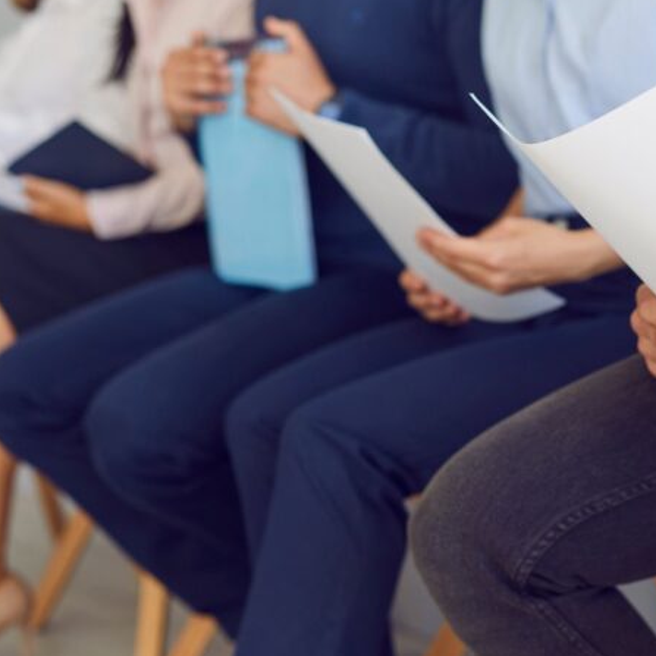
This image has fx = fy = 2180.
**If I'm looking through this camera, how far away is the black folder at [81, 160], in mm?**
2837 mm

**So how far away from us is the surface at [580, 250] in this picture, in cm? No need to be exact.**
210 cm

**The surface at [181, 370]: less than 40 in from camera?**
nope

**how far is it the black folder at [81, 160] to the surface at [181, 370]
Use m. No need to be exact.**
0.57 m

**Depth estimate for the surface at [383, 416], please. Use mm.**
2076 mm

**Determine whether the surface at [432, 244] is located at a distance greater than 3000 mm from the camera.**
nope

